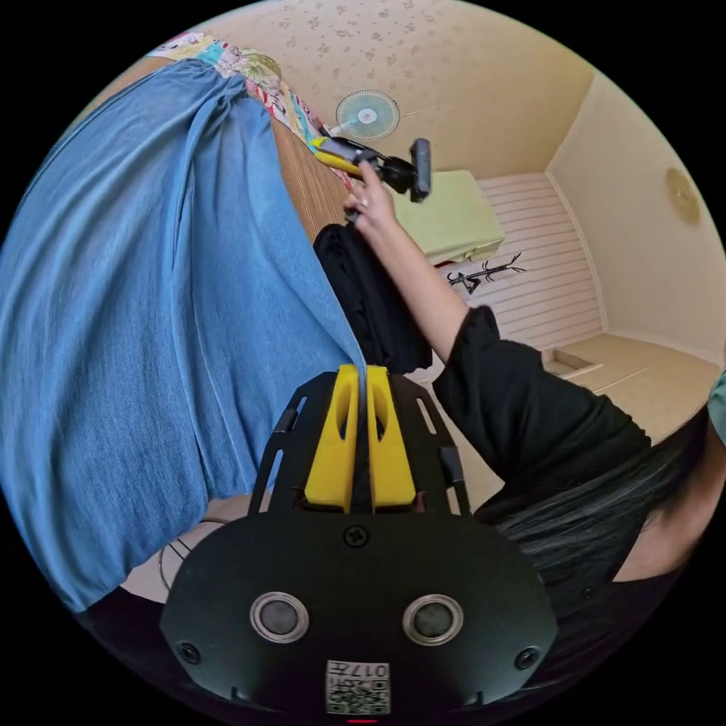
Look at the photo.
depth of pixel (348, 268)
A: 44.9 cm B: 24.9 cm

A

depth of pixel (488, 224)
A: 1189.2 cm B: 161.9 cm C: 611.8 cm D: 314.7 cm

B

depth of pixel (345, 255)
A: 44.2 cm B: 26.1 cm C: 15.4 cm

A

depth of pixel (472, 226)
A: 164.4 cm B: 254.4 cm C: 106.2 cm

A

depth of pixel (349, 236)
A: 43.0 cm B: 60.5 cm C: 119.7 cm D: 85.1 cm

A

